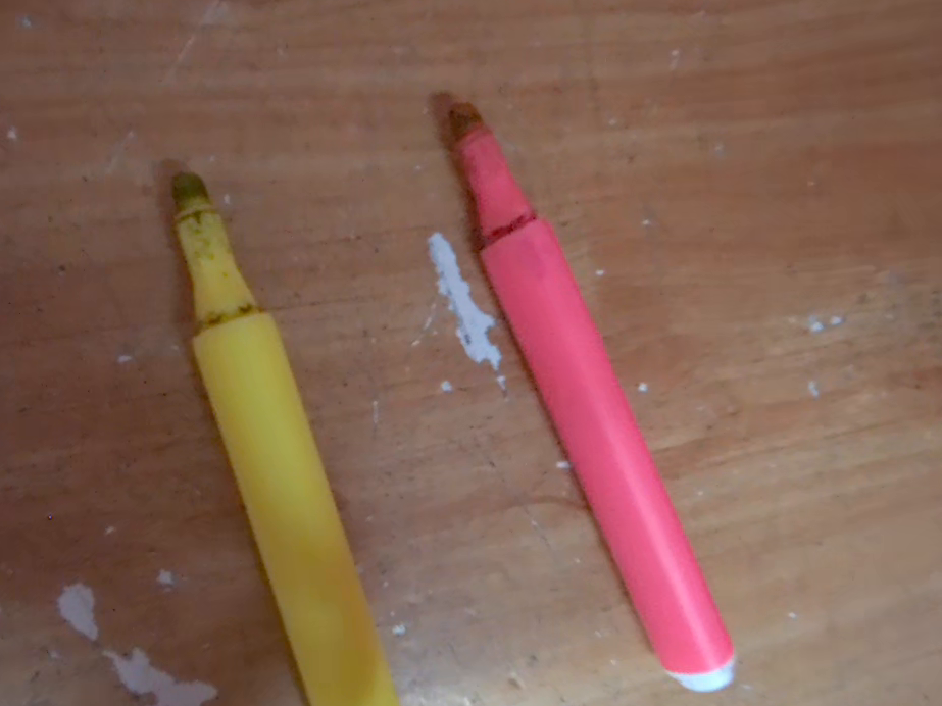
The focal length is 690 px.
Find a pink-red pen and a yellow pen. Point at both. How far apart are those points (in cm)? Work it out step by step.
Pink-red pen: at (592, 406), depth ≈ 13.7 cm
Yellow pen: at (296, 513), depth ≈ 12.1 cm
Offset in the image plane ≈ 5.9 cm
Depth offset = 13.7 − 12.1 = 1.6 cm
Distance = √(offset in the image plane² + depth offset²) = √(5.9² + 1.6²) = 6.1 cm
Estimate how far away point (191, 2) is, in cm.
12.8
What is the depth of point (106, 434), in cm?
12.4
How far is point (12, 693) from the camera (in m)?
0.120
